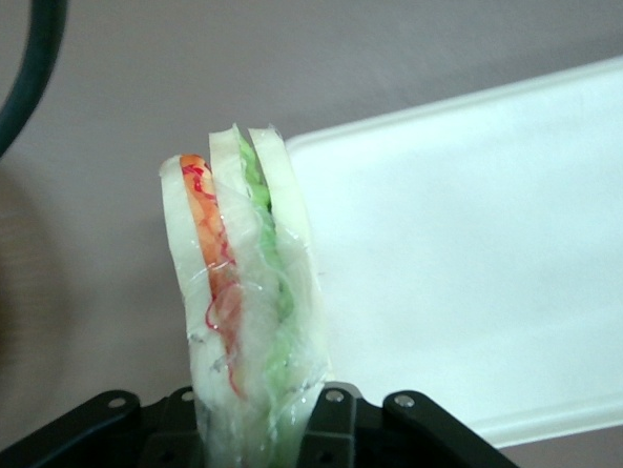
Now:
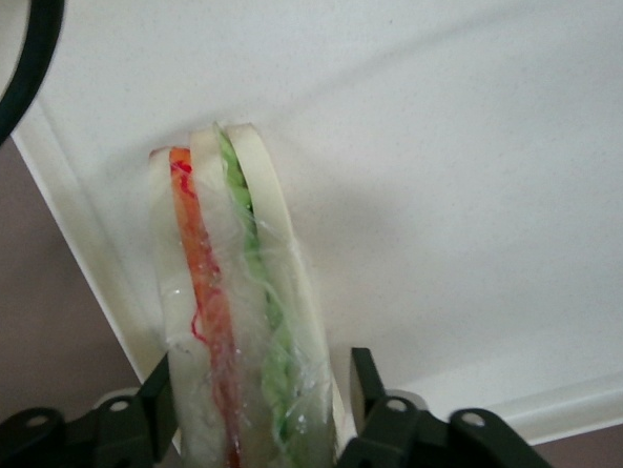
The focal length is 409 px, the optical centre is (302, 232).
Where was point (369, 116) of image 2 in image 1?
[472, 228]
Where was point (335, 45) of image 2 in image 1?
[459, 189]
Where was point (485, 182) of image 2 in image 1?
[534, 271]
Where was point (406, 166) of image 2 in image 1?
[490, 257]
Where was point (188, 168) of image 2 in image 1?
moved
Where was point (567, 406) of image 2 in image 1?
[578, 417]
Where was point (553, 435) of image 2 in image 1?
[569, 435]
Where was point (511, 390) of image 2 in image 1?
[542, 403]
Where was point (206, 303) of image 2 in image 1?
moved
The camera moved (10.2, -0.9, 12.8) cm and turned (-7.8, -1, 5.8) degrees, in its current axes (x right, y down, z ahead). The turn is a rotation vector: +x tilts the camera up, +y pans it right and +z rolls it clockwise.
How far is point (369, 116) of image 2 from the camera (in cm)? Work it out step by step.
Match in image 1: (472, 228)
Lens distortion: small
Without the rotation = (472, 228) rotated by (7.8, 1, -5.8) degrees = (479, 154)
Shift in x = 479 - 369 = 110 px
Pixels from centre = 479 - 302 = 177 px
Depth = (focal length * move right - pixels from centre * move ahead) / shift = (409 * 10.2 - 177 * 12.8) / 110 = (4171.8 - 2265.6) / 110 = 1906.2 / 110 = 17.3 cm
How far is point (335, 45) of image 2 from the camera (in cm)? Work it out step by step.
Match in image 1: (459, 189)
Lens distortion: small
Without the rotation = (459, 189) rotated by (7.8, 1, -5.8) degrees = (463, 114)
Shift in x = 463 - 335 = 128 px
Pixels from centre = 463 - 302 = 161 px
Depth = (focal length * move right - pixels from centre * move ahead) / shift = (409 * 10.2 - 161 * 12.8) / 128 = (4171.8 - 2060.8) / 128 = 2111 / 128 = 16.5 cm
